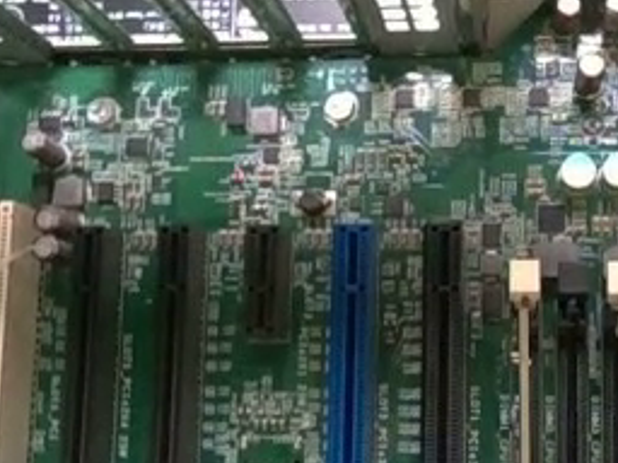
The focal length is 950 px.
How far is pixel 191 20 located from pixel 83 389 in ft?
0.289

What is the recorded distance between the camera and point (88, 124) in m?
0.244

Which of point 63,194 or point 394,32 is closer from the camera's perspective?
point 394,32

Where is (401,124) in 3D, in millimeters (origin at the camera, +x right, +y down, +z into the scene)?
(22, -25, 226)

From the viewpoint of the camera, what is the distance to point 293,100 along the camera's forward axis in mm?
234

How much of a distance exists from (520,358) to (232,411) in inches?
2.65

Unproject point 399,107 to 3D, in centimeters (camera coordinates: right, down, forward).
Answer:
(2.2, -2.9, 22.7)

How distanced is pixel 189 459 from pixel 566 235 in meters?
0.100

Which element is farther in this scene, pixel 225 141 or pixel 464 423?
pixel 225 141

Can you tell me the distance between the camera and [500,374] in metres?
0.209

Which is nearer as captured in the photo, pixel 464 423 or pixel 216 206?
pixel 464 423

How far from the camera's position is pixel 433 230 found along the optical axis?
21.5 centimetres

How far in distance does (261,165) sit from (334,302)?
3.9 centimetres

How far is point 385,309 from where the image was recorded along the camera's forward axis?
0.218 m

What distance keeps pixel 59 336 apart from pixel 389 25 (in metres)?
0.106

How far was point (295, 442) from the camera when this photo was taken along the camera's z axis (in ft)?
0.712

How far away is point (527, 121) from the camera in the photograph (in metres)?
0.219

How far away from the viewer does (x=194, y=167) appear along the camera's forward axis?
23.6cm

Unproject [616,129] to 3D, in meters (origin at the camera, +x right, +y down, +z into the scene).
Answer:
(0.071, -0.024, 0.214)

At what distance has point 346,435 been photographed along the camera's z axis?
0.691 feet

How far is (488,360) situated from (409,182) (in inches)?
1.80
